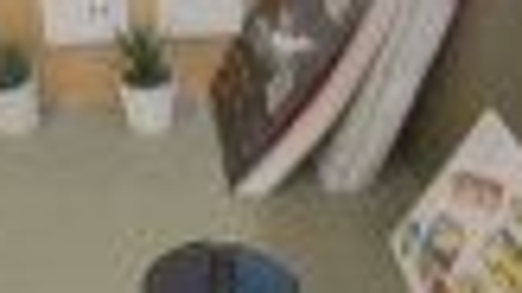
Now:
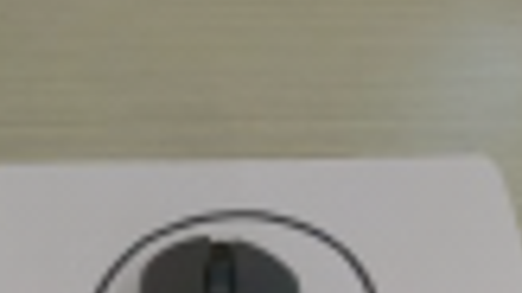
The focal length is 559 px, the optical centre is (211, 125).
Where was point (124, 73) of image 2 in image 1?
out of view
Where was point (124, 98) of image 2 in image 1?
out of view
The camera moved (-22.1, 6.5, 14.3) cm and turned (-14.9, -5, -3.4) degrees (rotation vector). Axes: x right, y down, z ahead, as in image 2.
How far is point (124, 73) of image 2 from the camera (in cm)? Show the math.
Same point in image 1: out of view, so can't triangulate
Depth by eye ~ 28.3 cm
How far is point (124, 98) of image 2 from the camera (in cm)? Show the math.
Same point in image 1: out of view, so can't triangulate
Depth by eye ~ 27.3 cm
